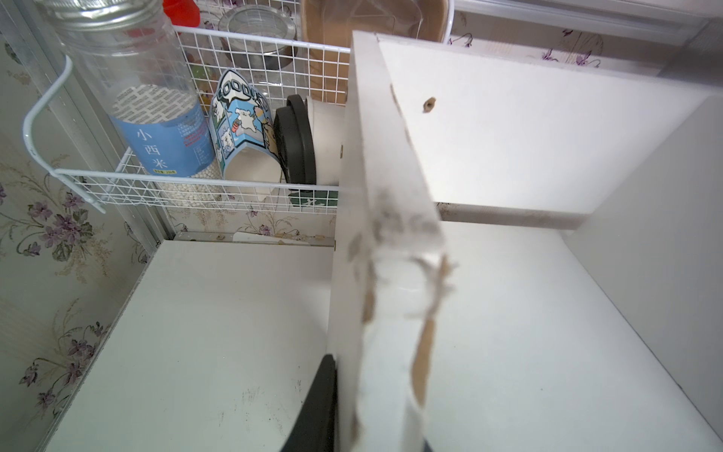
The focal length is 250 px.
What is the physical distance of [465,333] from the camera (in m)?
0.132

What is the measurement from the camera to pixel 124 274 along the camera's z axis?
16.64 inches

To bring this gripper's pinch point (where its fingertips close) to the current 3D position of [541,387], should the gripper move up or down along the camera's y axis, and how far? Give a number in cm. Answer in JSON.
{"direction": "down", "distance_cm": 2.2}

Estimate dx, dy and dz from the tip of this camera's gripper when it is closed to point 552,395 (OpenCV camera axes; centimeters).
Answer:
(9.1, 2.5, 2.2)

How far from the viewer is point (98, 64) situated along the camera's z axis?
146 mm

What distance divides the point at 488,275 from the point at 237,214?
0.457m

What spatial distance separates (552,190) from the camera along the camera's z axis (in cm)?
16.4

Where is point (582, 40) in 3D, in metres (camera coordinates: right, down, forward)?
(0.305, -0.232, 0.342)

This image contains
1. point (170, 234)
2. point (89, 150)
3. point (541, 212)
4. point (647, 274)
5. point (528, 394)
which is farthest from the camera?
point (170, 234)

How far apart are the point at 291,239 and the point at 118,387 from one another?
309 millimetres

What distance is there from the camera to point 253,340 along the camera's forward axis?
363mm

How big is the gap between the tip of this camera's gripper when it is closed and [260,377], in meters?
0.305

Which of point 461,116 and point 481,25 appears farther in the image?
point 481,25

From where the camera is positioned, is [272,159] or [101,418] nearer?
[272,159]

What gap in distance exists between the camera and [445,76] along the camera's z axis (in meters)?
0.116

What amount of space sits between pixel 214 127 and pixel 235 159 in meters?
0.033

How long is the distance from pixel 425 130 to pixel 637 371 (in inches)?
6.35

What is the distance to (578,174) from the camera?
157 mm

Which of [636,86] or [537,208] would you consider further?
[537,208]

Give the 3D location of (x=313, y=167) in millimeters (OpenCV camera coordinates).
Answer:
(-37, -43, 213)

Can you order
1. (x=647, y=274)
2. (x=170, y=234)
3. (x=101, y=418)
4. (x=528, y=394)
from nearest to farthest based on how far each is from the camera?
(x=528, y=394) < (x=647, y=274) < (x=101, y=418) < (x=170, y=234)

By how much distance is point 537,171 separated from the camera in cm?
15.4

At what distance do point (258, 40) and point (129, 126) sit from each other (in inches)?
4.43

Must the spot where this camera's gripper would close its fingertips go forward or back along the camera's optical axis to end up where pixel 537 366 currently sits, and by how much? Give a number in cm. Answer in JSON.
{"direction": "forward", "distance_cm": 3.0}

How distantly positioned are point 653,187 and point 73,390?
2.092 ft

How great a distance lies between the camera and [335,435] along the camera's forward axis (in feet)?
0.204

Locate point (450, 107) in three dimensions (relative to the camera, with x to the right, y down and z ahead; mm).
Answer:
(46, -53, 125)
